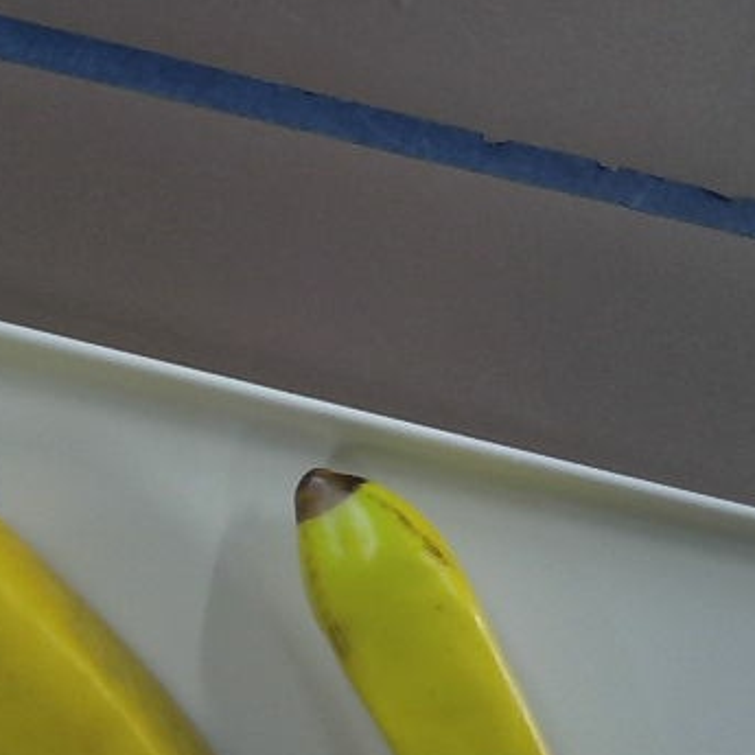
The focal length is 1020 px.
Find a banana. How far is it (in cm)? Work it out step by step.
Pixel: (395, 605)
Endpoints: (361, 698), (490, 633)
Apparent size = sqrt((490 - 361)**2 + (698 - 633)**2) = 144 px
True size ~ 2.9 cm
Depth = focal length * true size / apparent size = 1020 * 2.9 / 144 = 20.5 cm
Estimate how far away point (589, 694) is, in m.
0.241
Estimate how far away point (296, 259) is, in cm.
23.7
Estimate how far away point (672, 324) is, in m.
0.255
